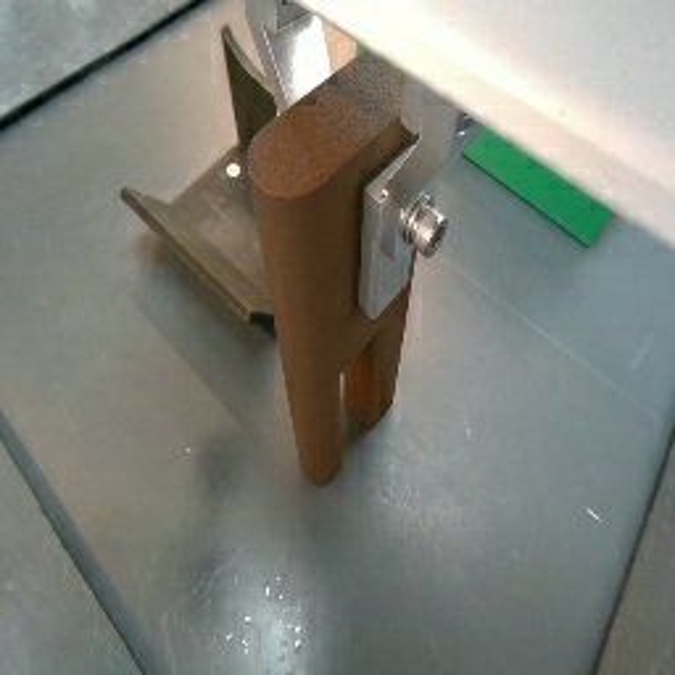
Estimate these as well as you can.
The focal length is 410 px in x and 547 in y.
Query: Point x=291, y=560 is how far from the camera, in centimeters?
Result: 20.8
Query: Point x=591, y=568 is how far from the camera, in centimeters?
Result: 20.6
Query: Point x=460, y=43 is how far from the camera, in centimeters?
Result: 7.3
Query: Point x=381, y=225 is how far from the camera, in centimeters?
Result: 11.7
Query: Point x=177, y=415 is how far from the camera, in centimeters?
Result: 24.1
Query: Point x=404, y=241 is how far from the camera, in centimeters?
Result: 12.3
